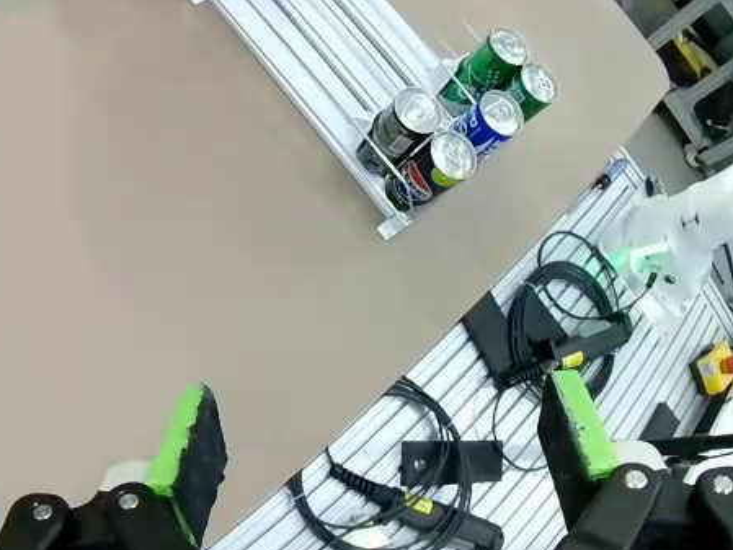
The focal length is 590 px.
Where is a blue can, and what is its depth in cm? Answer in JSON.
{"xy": [493, 121], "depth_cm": 57.6}
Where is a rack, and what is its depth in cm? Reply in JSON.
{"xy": [337, 48], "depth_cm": 70.5}
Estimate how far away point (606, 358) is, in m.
0.884
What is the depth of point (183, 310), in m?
0.559
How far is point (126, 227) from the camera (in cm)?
56.3
